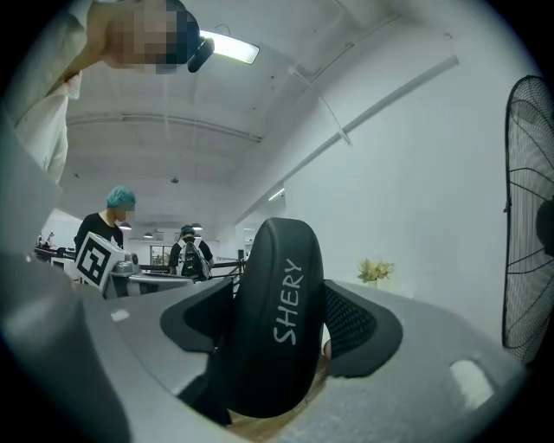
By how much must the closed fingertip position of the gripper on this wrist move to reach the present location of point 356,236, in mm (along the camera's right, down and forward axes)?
(623, 78, 821)

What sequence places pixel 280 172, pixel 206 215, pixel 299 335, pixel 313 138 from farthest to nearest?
1. pixel 206 215
2. pixel 280 172
3. pixel 313 138
4. pixel 299 335

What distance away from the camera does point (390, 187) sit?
0.712 m

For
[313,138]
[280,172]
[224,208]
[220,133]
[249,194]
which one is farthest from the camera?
[224,208]

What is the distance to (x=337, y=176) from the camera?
1.094 m

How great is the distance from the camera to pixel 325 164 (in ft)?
3.942

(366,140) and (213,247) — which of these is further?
(213,247)

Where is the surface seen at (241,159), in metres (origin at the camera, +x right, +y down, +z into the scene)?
(-0.940, -1.605, 3.239)

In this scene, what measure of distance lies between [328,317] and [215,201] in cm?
577.4

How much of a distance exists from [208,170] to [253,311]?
13.810ft

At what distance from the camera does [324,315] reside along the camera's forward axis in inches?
3.13

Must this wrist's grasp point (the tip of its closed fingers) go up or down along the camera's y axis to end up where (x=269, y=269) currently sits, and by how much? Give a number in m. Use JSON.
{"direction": "up", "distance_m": 0.022}

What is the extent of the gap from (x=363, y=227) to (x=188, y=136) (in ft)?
11.008

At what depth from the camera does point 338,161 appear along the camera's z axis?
3.544ft

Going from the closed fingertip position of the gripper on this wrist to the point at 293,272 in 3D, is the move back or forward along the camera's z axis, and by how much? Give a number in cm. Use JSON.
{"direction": "back", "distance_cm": 2.7}

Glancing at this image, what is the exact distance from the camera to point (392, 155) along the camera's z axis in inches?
26.80

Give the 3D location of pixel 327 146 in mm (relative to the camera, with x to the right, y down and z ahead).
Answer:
(508, -740, 1173)

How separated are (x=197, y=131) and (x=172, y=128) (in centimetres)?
51.6

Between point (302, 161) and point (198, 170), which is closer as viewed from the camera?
point (302, 161)

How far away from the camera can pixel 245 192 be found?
10.042 ft

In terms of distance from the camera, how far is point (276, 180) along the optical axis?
188.6cm

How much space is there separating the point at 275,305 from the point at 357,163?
119.5 centimetres

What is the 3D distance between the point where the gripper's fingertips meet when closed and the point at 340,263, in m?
1.118

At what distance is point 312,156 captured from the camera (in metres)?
1.327

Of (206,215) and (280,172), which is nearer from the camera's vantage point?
(280,172)

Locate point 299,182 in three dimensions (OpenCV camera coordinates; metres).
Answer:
(0.274, -0.457, 1.533)

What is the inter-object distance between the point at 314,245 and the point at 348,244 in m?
1.060
